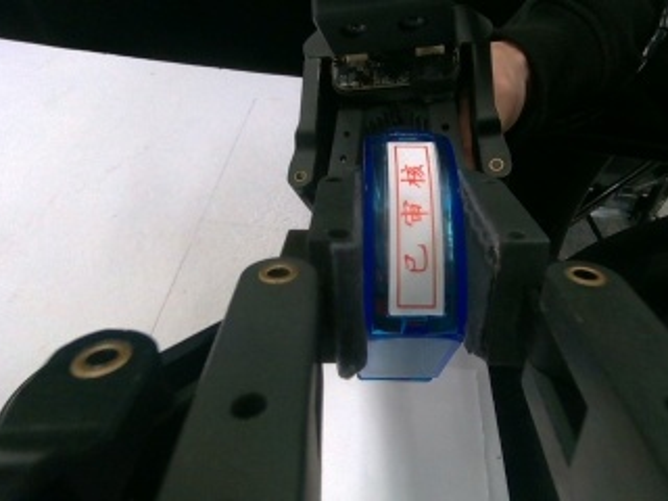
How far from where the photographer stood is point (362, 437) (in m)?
0.235

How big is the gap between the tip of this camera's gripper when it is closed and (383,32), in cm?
8.5

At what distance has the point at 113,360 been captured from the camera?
2.61 inches

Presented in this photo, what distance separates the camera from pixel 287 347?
0.064 meters

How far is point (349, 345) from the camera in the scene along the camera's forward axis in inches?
3.59

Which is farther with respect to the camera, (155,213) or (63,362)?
(155,213)

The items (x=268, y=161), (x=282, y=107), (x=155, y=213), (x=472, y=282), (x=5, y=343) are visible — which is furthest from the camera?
(x=282, y=107)

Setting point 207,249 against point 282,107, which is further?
point 282,107

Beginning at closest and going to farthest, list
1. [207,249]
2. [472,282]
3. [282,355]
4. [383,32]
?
[282,355]
[472,282]
[383,32]
[207,249]

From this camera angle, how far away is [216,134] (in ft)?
1.378

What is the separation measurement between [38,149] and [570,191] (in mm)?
458

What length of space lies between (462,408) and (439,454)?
0.030 metres

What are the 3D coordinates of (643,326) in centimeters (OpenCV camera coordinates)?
(4.6, 1.1, 6.2)

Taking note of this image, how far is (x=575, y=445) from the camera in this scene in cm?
6.7

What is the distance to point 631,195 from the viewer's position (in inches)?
31.39

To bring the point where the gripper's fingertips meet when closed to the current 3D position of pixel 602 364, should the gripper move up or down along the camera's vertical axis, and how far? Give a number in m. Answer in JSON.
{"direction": "down", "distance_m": 0.020}

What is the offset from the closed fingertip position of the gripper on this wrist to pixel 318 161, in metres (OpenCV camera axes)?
(-0.020, -0.030, 0.069)

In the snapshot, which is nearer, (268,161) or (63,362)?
(63,362)

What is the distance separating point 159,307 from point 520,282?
0.249 m

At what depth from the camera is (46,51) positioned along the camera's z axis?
503mm

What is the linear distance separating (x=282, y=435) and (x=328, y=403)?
8.12 inches

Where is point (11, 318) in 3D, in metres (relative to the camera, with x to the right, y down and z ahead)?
(-0.184, 0.039, 0.276)

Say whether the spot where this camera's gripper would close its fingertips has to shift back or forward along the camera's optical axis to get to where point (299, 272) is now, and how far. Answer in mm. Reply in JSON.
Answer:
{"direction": "back", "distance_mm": 26}

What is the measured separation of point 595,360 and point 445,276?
0.121 feet

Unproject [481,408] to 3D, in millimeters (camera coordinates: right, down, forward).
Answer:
(83, 89, 248)

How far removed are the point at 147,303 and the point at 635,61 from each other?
365 millimetres

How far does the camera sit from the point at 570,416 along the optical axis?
0.231ft
